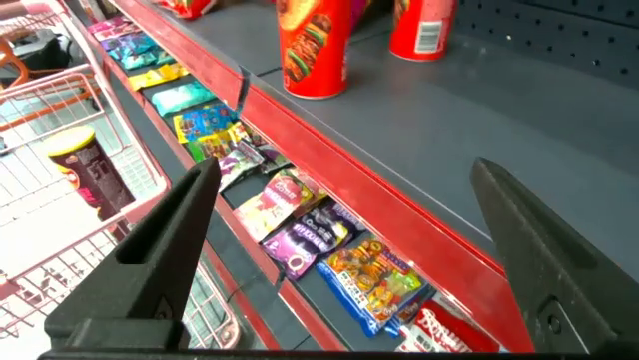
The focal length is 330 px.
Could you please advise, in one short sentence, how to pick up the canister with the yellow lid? Grip it gently around its cylindrical body, taking care not to crush it or catch it on the cart's wires.
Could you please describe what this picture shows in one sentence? An open black gripper is in front of red-edged store shelves holding red canisters and colorful snack packets, with a shopping cart containing a yellow-lidded canister on the left.
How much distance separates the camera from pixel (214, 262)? 113.3 centimetres
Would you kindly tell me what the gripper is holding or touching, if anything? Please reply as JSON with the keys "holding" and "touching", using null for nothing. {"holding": null, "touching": null}
